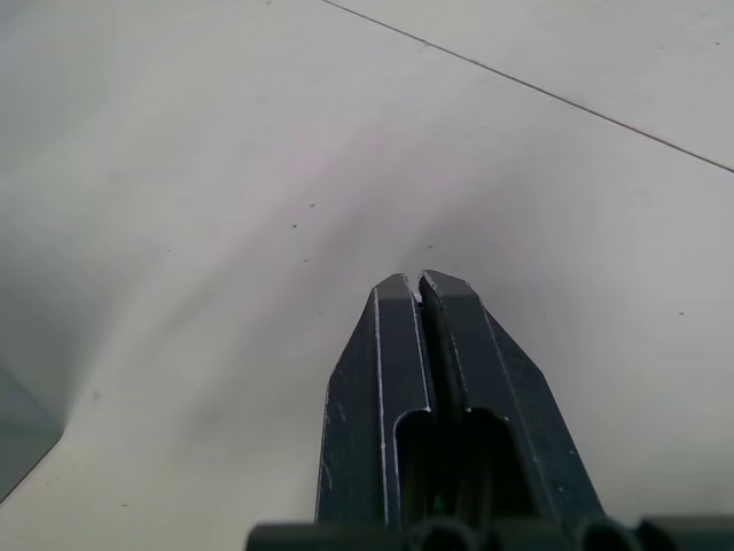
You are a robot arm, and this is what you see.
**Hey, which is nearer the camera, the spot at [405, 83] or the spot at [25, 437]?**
The spot at [25, 437]

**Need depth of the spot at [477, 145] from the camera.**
6.0 in

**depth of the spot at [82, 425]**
4.6 in

